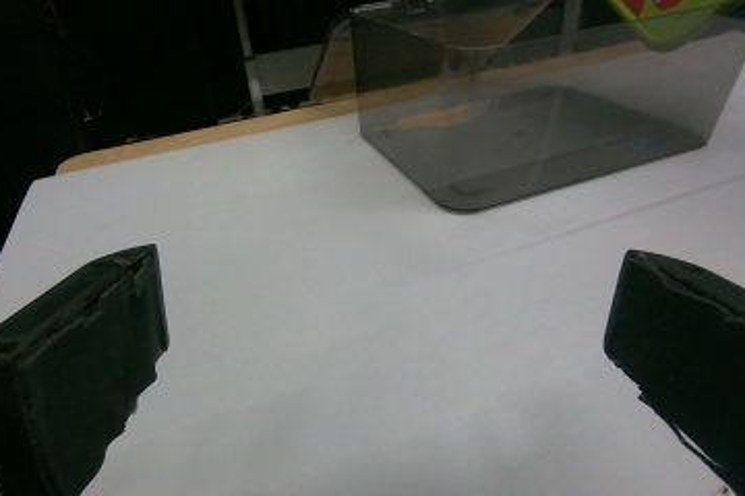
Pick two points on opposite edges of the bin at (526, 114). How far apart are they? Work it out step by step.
Actual size ~ 25.2 cm
Edge pixels: (361, 106), (723, 106)
Size in pixels = 723 - 361 = 362 px
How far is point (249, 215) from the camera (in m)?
0.302
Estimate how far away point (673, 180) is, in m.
0.294
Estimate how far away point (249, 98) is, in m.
1.683
